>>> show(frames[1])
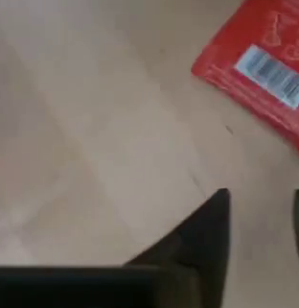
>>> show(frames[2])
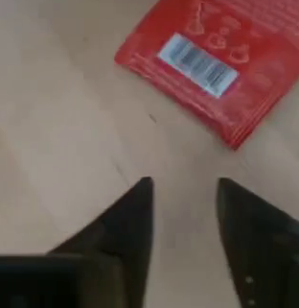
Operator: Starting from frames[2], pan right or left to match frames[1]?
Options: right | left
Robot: left
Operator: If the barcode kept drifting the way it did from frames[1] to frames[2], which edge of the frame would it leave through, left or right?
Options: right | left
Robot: left
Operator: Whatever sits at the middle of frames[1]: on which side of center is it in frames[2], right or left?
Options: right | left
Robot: left
